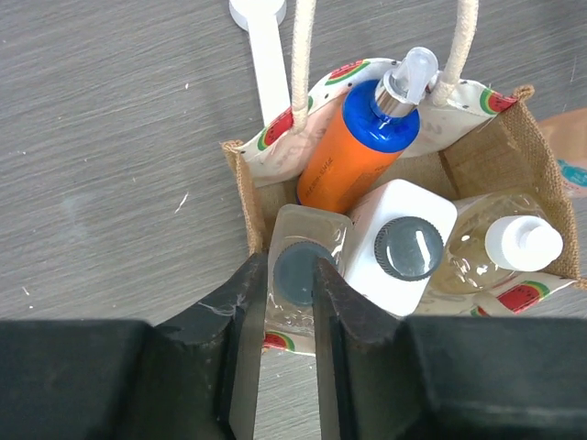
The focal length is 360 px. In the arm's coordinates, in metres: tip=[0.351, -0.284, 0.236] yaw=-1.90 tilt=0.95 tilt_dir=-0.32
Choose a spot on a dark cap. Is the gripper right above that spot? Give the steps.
Dark cap: at (297, 273)
Where the gripper would land: (289, 259)
Offset right in the picture ≈ 0.004 m
Offset up in the picture ≈ -0.007 m
Picture right, in the arm's axes = (cos(yaw), sin(yaw)) = (cos(-1.90), sin(-1.90)) = (-0.323, -0.946)
Picture up, in the arm's axes = (-sin(yaw), cos(yaw)) = (0.946, -0.323)
Move = offset right × picture right + offset up × picture up = 0.004 × (-0.323, -0.946) + (-0.007) × (0.946, -0.323) = (-0.008, -0.002) m
Target = tip + move = (0.351, -0.284) + (-0.008, -0.002) = (0.343, -0.286) m
Length of the move = √((-0.008)² + (-0.002)²) = 0.008 m
Lined up (within 0.02 m)? 0.008 < 0.02, so yes
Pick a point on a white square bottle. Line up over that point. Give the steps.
White square bottle: at (404, 206)
Where the gripper would land: (289, 259)
Offset right in the picture ≈ 0.066 m
Offset up in the picture ≈ 0.031 m
Picture right, in the arm's axes = (cos(yaw), sin(yaw)) = (cos(-1.90), sin(-1.90)) = (-0.323, -0.946)
Picture up, in the arm's axes = (-sin(yaw), cos(yaw)) = (0.946, -0.323)
Move = offset right × picture right + offset up × picture up = 0.066 × (-0.323, -0.946) + 0.031 × (0.946, -0.323) = (0.008, -0.072) m
Target = tip + move = (0.351, -0.284) + (0.008, -0.072) = (0.359, -0.356) m
Length of the move = √(0.008² + (-0.072)²) = 0.072 m
Lined up already (within 0.02 m)? 0.072 ≥ 0.02, so no
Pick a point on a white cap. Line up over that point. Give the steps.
White cap: at (523, 244)
Where the gripper would land: (289, 259)
Offset right in the picture ≈ 0.123 m
Offset up in the picture ≈ 0.010 m
Picture right, in the arm's axes = (cos(yaw), sin(yaw)) = (cos(-1.90), sin(-1.90)) = (-0.323, -0.946)
Picture up, in the arm's axes = (-sin(yaw), cos(yaw)) = (0.946, -0.323)
Move = offset right × picture right + offset up × picture up = 0.123 × (-0.323, -0.946) + 0.010 × (0.946, -0.323) = (-0.030, -0.120) m
Target = tip + move = (0.351, -0.284) + (-0.030, -0.120) = (0.321, -0.404) m
Length of the move = √((-0.030)² + (-0.120)²) = 0.124 m
Lined up already (within 0.02 m)? 0.124 ≥ 0.02, so no
